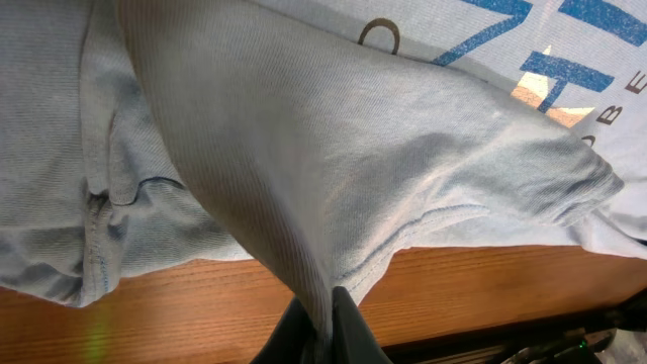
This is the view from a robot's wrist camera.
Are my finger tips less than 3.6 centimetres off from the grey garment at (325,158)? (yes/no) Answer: No.
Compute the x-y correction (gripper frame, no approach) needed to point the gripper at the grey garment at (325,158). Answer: Right by 0.1 centimetres, up by 2.8 centimetres.
